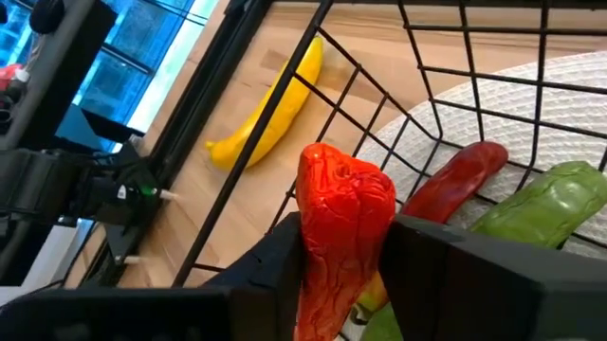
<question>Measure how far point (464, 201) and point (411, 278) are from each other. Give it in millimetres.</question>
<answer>approximately 115 millimetres</answer>
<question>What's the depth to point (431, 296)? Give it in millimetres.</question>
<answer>approximately 66 millimetres</answer>
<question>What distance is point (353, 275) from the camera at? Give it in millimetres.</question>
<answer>approximately 92 millimetres</answer>
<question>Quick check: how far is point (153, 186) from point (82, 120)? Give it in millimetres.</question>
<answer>approximately 661 millimetres</answer>
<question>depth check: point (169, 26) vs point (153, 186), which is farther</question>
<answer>point (169, 26)</answer>
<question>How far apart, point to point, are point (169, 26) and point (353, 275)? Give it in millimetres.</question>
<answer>approximately 3628 millimetres</answer>
